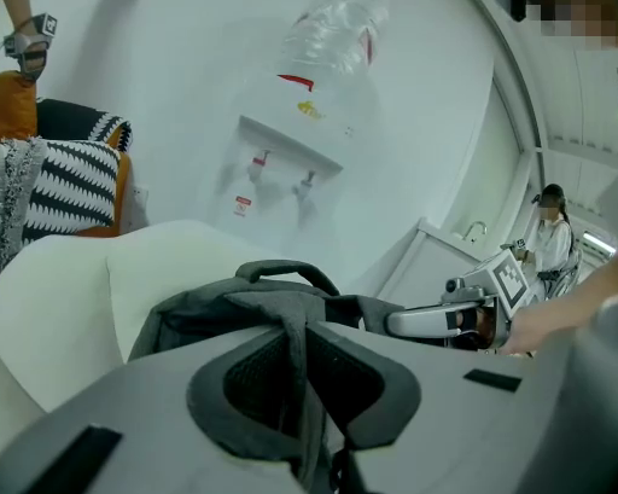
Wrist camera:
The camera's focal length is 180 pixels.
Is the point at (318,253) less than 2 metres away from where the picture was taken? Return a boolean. true
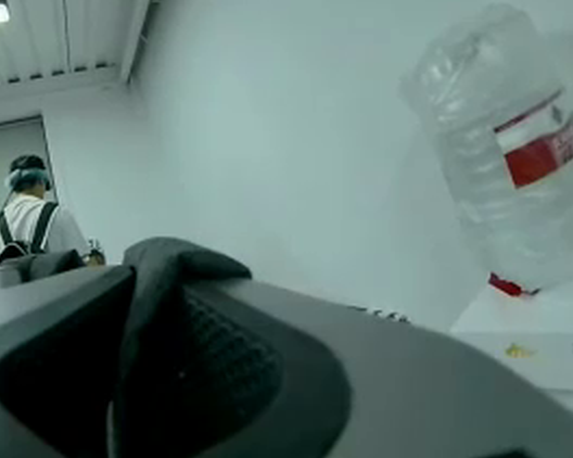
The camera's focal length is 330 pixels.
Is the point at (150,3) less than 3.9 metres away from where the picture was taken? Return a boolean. true
